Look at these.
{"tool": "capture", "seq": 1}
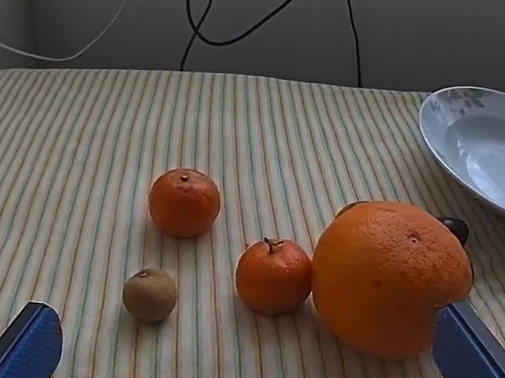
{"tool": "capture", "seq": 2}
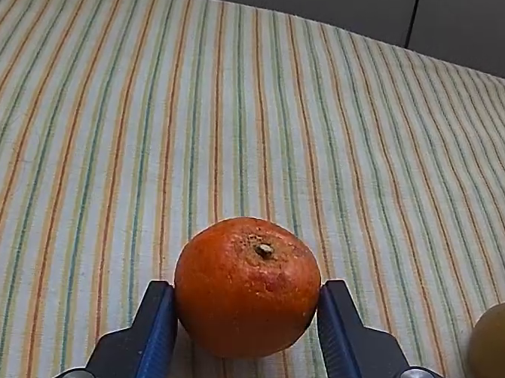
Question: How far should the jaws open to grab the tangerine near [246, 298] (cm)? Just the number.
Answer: 3.7

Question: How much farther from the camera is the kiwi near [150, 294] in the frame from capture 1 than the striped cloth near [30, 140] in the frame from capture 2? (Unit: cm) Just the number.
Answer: 4.2

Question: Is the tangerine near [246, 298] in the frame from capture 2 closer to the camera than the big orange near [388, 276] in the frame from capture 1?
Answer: Yep.

